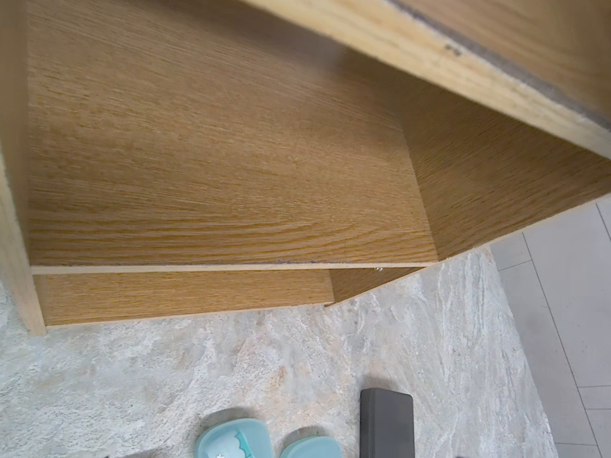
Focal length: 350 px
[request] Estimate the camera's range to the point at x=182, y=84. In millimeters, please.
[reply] 226
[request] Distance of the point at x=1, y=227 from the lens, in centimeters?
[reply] 10.8
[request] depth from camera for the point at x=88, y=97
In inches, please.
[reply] 7.4
